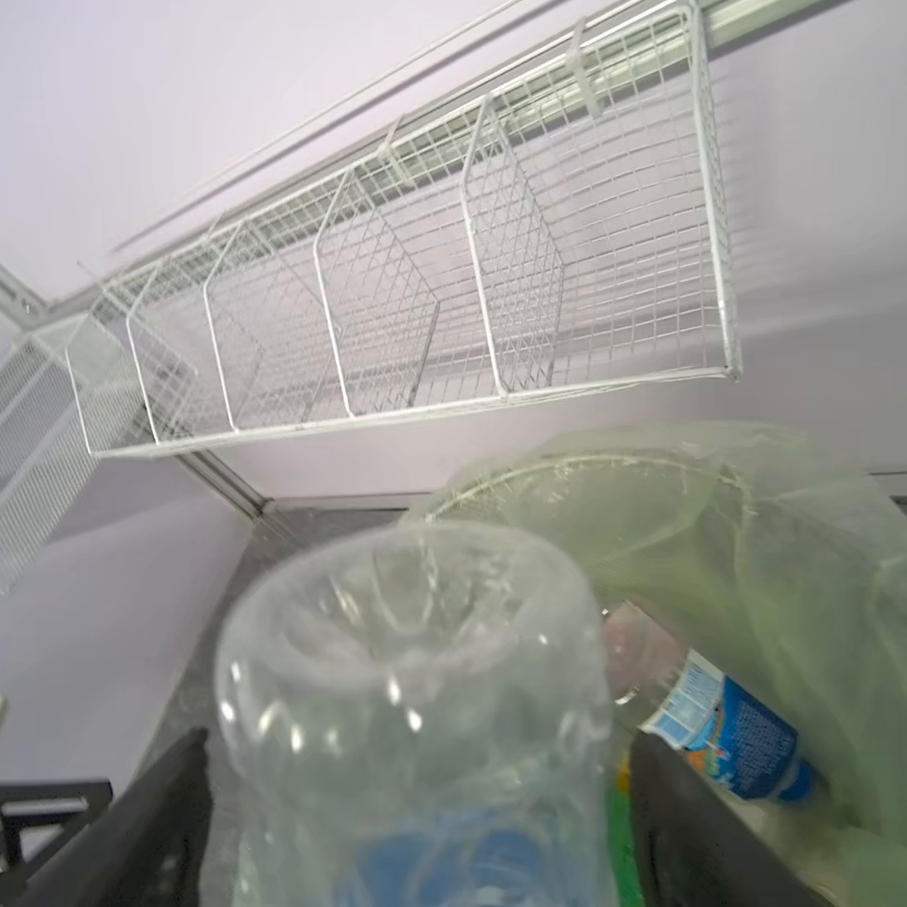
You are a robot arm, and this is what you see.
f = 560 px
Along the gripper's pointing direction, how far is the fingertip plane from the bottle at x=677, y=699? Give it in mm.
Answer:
Roughly 143 mm ahead of the tips.
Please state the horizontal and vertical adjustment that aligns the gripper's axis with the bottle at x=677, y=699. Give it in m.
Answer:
You'd move 0.138 m to the right and 0.154 m down.
